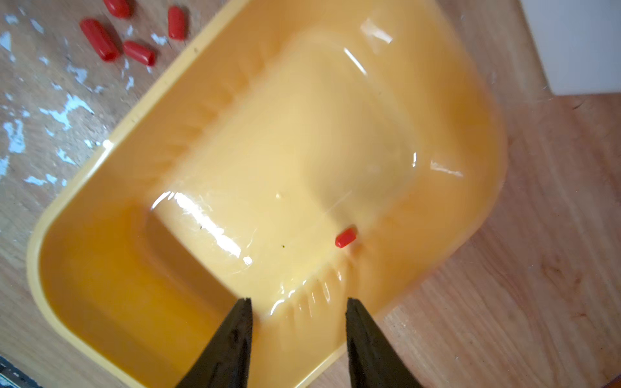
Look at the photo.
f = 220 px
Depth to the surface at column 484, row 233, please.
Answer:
20cm
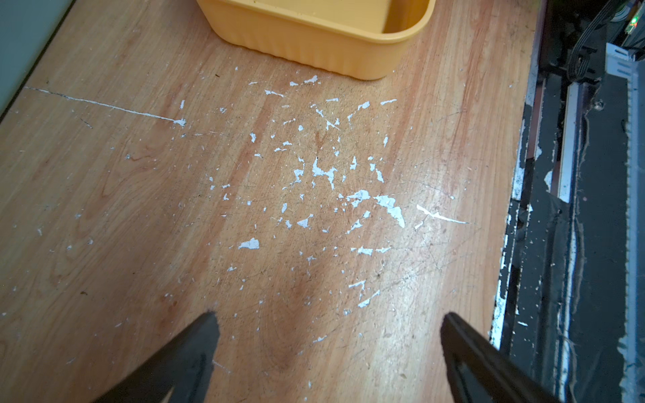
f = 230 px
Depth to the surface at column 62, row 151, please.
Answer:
22cm
